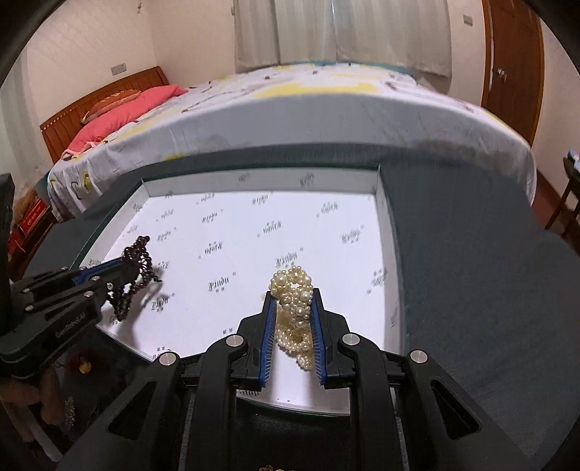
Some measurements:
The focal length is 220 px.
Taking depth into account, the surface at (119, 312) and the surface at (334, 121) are 39.5 centimeters apart.
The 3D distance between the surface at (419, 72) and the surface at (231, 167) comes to 176.7 centimeters.
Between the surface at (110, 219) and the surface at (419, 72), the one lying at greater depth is the surface at (419, 72).
